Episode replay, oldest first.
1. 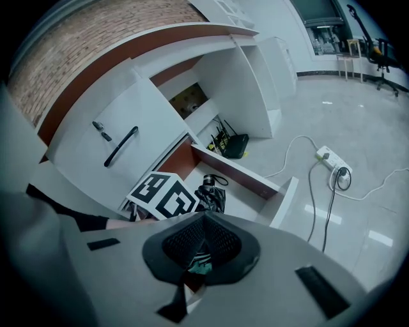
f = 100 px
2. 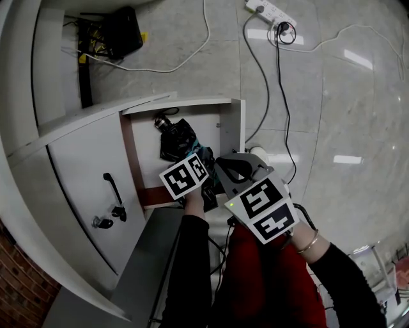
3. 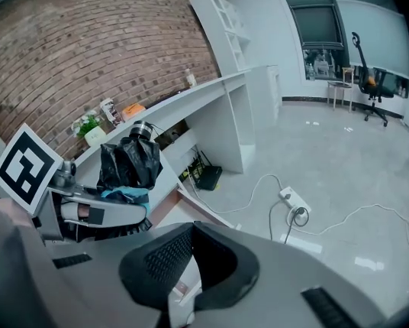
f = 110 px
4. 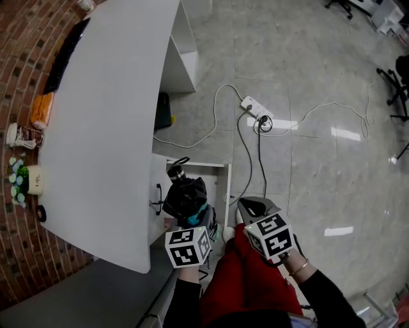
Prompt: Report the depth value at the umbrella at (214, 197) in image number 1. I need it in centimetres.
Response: Looks like 24.1 centimetres.

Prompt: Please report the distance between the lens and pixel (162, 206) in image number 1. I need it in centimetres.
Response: Looks like 10.8 centimetres.

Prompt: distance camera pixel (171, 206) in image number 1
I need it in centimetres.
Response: 11.7 centimetres from the camera.

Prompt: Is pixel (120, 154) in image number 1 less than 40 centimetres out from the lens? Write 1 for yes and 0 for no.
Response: 1

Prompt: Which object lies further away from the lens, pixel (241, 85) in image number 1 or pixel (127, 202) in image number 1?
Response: Pixel (241, 85) in image number 1, by depth.

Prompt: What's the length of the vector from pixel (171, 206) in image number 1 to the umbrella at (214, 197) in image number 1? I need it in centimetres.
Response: Roughly 14.4 centimetres.

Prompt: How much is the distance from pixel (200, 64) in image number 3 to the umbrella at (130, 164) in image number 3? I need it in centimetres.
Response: Somewhere around 145.1 centimetres.

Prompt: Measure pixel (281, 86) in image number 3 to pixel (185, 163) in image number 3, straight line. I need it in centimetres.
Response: Somewhere around 230.3 centimetres.

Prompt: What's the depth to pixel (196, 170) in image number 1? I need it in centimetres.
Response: Somewhere near 36.8 centimetres.

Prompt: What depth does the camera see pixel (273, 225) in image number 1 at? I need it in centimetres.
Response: Pixel (273, 225) in image number 1 sits about 10.0 centimetres away.

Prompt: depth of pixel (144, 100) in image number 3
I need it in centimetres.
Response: About 74.5 centimetres from the camera.

